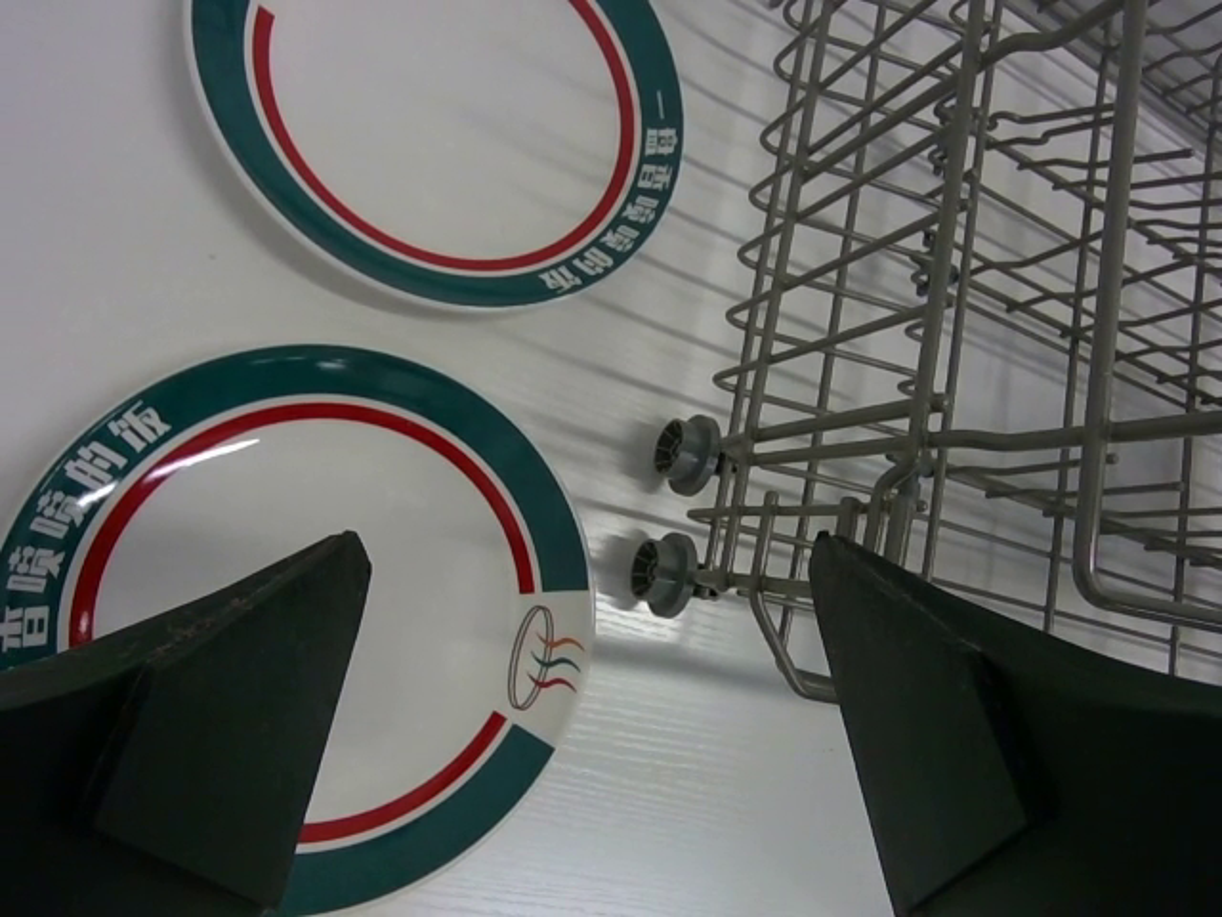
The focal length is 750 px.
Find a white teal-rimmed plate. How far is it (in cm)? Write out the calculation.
Position in the image: (472, 153)
Endpoints: (228, 154), (680, 154)
Size in the image = 680 - 228 = 452 px
Actual size ≈ 18.9 cm
Distance from the camera = focal length × actual size / size in the image = 750 × 18.9 / 452 = 31.4 cm
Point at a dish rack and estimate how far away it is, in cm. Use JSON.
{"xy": [974, 390], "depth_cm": 42.6}
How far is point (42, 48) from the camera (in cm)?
26.0
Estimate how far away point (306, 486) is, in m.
0.28
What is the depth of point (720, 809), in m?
0.34
